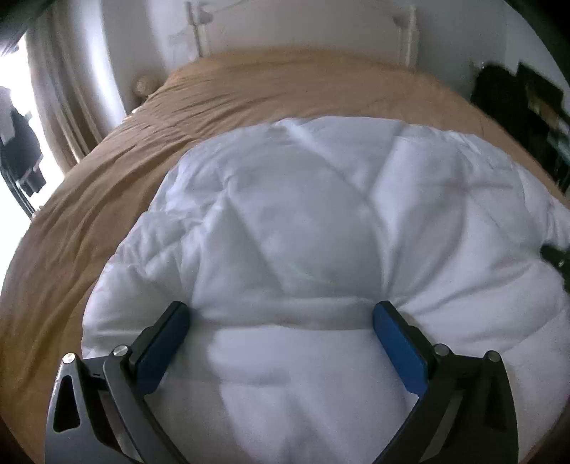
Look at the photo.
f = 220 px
> Could you check if the bed seen at (249, 89) is closer to the camera than 360 mm?
A) Yes B) No
B)
> The bed seen at (249, 89) to point (207, 75), how far?
A) 293 mm B) 449 mm
B)
> Need depth of point (107, 216) from the camera.
A) 58 mm B) 28 mm C) 243 mm D) 118 mm
C)
> Is point (336, 92) set back farther from the camera than point (145, 95)?
A) Yes B) No
B)
> If you measured straight from point (182, 109) to point (117, 110) with a ruler, what would you get?
A) 1252 mm B) 715 mm
A)
> How far into the scene is point (182, 109), counting from the camera?
A) 480 mm B) 945 mm C) 244 mm D) 1862 mm
A)
